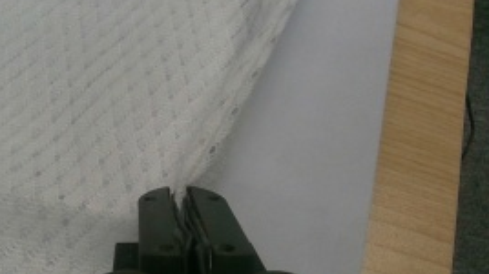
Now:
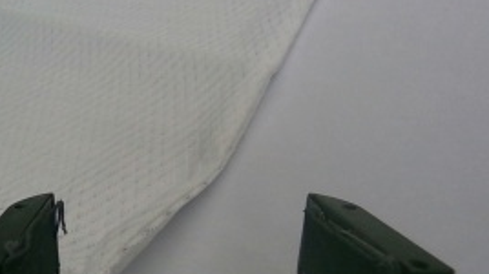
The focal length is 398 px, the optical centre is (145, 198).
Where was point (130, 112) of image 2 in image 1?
out of view
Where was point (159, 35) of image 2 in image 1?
out of view
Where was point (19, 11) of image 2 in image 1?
out of view
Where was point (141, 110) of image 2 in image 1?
out of view
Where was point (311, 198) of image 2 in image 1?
on the gripper
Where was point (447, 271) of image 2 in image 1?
on the gripper
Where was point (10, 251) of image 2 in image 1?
on the gripper
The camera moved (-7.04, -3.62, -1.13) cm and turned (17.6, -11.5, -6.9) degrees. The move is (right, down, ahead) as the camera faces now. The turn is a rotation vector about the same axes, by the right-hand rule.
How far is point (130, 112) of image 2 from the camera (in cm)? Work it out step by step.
In image 1: out of view, so can't triangulate
Estimated depth ~ 22.3 cm
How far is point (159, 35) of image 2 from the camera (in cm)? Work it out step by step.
In image 1: out of view, so can't triangulate
Estimated depth ~ 25.5 cm
